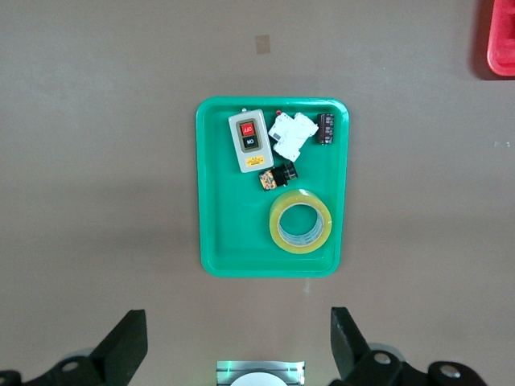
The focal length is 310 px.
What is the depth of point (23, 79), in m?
0.538
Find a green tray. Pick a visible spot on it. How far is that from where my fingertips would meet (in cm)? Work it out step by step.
Where the fingertips would meet: pixel (240, 314), depth ≈ 16.4 cm
Green tray: pixel (238, 248), depth ≈ 61.6 cm
Forward = object depth − fingertip depth = 61.6 − 16.4 = 45.2 cm
Right of the fingertips ≈ -3.2 cm
Down from the fingertips ≈ 4.1 cm
Straight-line distance = √(forward² + right² + down²) = √(45.2² + (-3.2)² + 4.1²) = 45.5 cm
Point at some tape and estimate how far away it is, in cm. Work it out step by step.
Location: (306, 243)
Edge pixels: (300, 189), (300, 253)
Apparent size = 253 − 189 = 64 px
Real size ≈ 11.7 cm
Depth = focal length × real size / apparent size = 310 × 11.7 / 64 = 56.7 cm
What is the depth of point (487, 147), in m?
0.575
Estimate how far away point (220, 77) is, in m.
0.541
